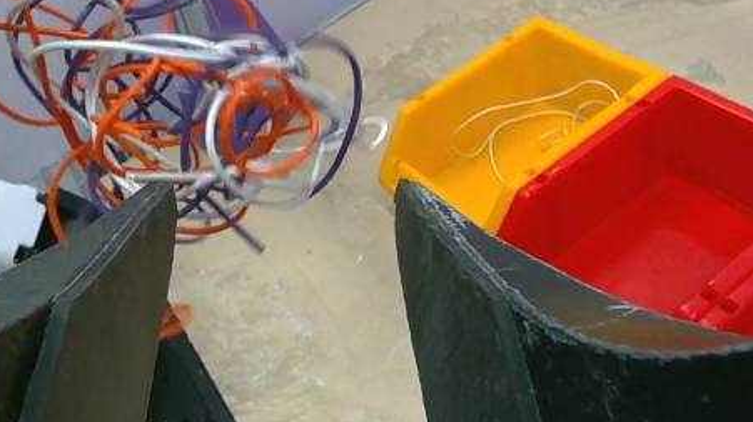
the yellow plastic bin located at (471,139) sideways correction: right by 152 mm
sensor-to-yellow plastic bin located at (471,139) distance: 539 mm
end effector lateral offset to the red plastic bin located at (677,211): right by 269 mm
remaining stroke from the fingertips to the red plastic bin located at (677,211): 156 mm
